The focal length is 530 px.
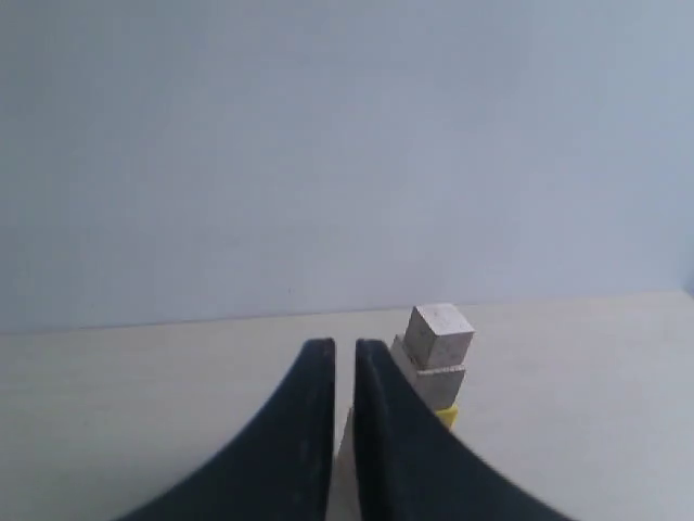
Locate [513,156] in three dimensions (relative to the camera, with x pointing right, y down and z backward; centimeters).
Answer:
(23.0, -10.8, -73.0)

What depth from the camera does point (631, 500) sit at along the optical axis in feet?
1.974

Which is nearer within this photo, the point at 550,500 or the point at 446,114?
the point at 550,500

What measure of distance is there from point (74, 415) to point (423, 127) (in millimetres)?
517

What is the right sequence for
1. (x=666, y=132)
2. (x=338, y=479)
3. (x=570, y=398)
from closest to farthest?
(x=338, y=479), (x=570, y=398), (x=666, y=132)

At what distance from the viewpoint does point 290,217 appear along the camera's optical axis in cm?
68.5

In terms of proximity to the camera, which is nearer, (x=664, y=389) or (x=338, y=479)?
(x=338, y=479)

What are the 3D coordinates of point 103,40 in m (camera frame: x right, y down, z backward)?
(-0.230, -0.186, -0.514)

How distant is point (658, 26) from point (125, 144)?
25.96 inches

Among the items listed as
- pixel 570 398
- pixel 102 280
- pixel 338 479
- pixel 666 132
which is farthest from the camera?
pixel 666 132

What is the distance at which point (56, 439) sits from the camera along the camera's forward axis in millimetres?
555

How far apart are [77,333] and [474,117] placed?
573mm

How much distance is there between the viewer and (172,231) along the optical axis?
650 mm

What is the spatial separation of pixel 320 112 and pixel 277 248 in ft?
0.631

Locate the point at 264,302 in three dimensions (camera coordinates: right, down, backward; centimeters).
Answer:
(-11.4, 9.3, -75.3)

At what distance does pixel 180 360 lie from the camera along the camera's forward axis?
0.672m

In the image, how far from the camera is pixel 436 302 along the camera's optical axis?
33.68 inches

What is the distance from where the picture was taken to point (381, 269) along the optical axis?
0.781m

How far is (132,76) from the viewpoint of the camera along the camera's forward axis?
0.540 metres

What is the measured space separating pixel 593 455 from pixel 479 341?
209mm

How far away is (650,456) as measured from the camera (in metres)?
0.662

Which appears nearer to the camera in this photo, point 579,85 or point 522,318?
point 579,85

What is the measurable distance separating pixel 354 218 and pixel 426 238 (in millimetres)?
123
